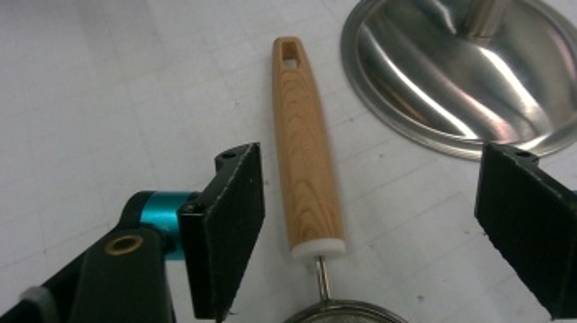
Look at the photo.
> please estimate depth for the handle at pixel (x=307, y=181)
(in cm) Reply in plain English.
The estimated depth of the handle at pixel (x=307, y=181) from the camera is 14.3 cm.
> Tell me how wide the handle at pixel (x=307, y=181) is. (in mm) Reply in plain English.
The span of the handle at pixel (x=307, y=181) from edge to edge is 21 mm.
